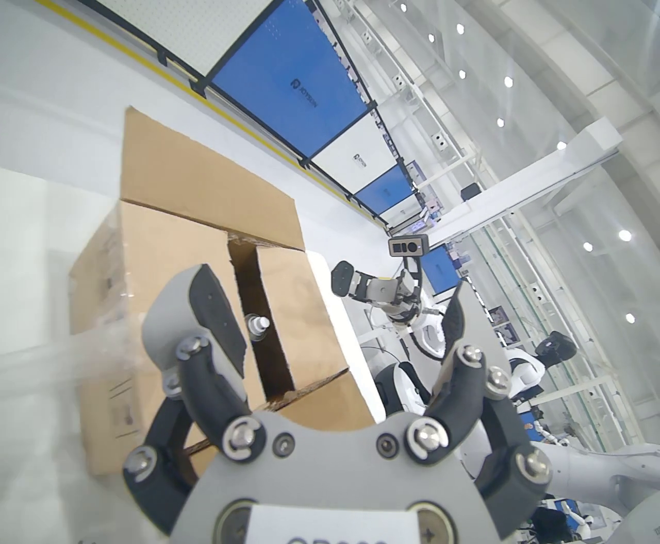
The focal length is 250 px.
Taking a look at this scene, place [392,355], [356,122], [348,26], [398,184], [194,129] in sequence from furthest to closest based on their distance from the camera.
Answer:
1. [348,26]
2. [398,184]
3. [356,122]
4. [392,355]
5. [194,129]

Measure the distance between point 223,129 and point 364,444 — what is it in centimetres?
255.2

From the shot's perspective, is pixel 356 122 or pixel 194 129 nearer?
pixel 194 129

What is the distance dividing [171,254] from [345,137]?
3.491 m

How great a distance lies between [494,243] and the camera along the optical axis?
7.376m

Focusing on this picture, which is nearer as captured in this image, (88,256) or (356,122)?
(88,256)

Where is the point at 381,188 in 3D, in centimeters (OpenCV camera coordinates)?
(91.1, -167.7, 487.8)

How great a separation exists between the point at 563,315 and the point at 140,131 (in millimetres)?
9771

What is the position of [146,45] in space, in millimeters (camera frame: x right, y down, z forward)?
(-1373, -1643, 1616)

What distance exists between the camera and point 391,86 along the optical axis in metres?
6.494

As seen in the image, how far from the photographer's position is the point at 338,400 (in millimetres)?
357

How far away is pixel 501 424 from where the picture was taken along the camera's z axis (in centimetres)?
7.1

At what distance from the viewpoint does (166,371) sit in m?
0.077

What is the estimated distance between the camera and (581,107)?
554.7 centimetres

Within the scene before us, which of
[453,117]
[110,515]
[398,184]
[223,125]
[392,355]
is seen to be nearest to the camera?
[110,515]

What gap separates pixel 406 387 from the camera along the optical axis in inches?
76.37

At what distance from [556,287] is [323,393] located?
9475mm

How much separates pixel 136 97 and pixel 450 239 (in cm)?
764.9

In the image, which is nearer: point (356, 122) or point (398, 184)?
point (356, 122)

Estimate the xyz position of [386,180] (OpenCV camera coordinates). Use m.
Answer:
(0.959, -1.762, 4.663)

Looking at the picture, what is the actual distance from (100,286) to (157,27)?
2.336 m

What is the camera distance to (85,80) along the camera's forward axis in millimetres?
1122

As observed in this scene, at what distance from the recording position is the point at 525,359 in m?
1.617
